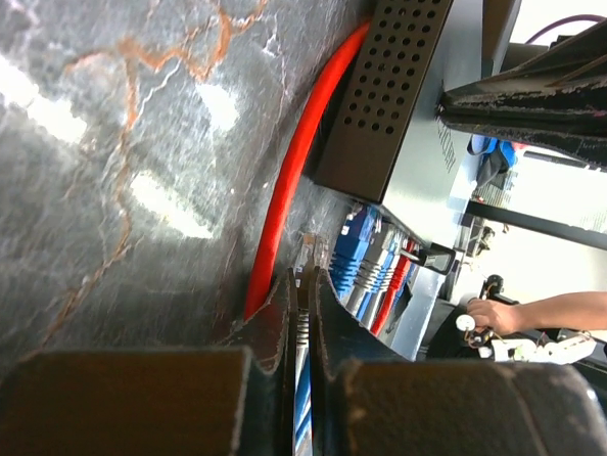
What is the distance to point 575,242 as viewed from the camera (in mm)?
4180

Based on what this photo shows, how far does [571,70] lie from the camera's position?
142 mm

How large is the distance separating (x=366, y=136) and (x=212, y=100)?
0.190ft

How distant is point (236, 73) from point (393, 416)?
3.41 inches

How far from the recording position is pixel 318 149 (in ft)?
0.477

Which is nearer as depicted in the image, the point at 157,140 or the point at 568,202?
the point at 157,140

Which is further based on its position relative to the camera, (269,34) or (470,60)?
(470,60)

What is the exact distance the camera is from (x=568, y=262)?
421.3 cm

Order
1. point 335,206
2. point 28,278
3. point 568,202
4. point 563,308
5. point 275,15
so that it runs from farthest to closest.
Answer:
1. point 568,202
2. point 563,308
3. point 335,206
4. point 275,15
5. point 28,278

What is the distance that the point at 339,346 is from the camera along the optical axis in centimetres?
7.9

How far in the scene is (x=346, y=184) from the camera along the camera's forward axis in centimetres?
13.3

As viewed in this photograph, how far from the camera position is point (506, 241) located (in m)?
4.794

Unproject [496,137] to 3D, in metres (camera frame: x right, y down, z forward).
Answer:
(0.072, -0.034, 0.148)

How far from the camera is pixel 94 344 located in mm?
81

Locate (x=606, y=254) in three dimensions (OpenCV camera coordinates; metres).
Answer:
(3.139, 0.270, 4.053)

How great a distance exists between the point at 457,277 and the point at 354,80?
0.931 meters

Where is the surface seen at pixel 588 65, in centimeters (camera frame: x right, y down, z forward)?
(9.7, -5.5, 13.3)

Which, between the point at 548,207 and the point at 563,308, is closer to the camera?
the point at 563,308

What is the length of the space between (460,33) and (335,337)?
12.9 centimetres

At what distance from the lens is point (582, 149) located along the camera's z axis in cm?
12.9

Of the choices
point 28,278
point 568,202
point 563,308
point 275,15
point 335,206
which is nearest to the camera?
point 28,278

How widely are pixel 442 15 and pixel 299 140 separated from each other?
0.215ft

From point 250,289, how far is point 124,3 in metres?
0.079
